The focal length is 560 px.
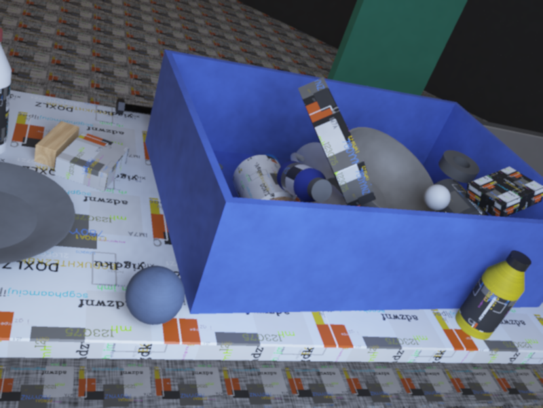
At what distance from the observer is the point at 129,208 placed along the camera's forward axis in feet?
2.679

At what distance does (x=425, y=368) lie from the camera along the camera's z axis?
1670mm

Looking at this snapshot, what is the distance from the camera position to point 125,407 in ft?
4.159

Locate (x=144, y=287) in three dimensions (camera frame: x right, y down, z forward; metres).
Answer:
(-0.139, 0.091, 0.616)

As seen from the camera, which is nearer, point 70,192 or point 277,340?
point 277,340

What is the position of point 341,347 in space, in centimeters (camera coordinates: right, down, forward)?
(8.9, 18.2, 72.1)

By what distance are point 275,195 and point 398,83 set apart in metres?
1.901

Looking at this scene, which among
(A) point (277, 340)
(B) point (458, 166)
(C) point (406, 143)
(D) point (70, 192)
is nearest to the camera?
(A) point (277, 340)

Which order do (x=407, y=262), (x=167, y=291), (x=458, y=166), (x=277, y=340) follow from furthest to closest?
(x=458, y=166)
(x=407, y=262)
(x=277, y=340)
(x=167, y=291)

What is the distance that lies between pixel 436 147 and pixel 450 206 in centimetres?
29.6

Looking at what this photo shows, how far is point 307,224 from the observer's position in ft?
2.140

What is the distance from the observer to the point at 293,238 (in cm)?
66.0

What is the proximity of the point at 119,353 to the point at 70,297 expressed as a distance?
8.7cm

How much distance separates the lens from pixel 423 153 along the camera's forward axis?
1.188 metres

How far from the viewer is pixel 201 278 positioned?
0.654 meters

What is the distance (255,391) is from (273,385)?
0.054 m

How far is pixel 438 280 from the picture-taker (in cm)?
80.2

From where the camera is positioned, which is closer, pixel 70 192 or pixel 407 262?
pixel 407 262

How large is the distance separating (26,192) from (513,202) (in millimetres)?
701

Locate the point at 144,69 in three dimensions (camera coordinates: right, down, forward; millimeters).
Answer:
(-628, -665, 2787)

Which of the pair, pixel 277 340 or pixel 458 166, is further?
pixel 458 166

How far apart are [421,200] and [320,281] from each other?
11.48 inches

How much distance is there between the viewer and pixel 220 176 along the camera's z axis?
0.634 metres
